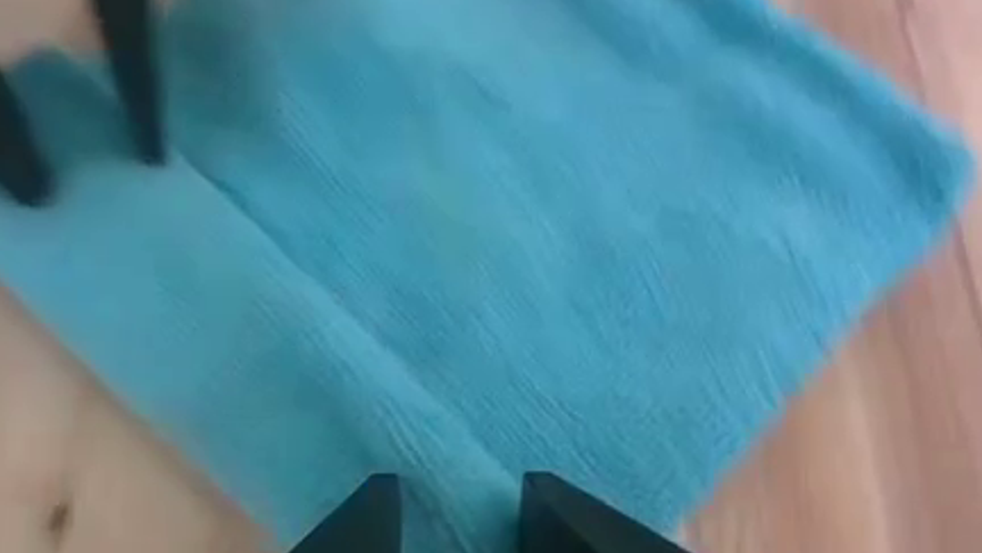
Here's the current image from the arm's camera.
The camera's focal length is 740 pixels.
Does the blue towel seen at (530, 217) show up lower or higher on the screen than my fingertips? higher
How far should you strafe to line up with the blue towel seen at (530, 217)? right: 1.9 centimetres
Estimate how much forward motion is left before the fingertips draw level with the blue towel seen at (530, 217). 5.8 centimetres
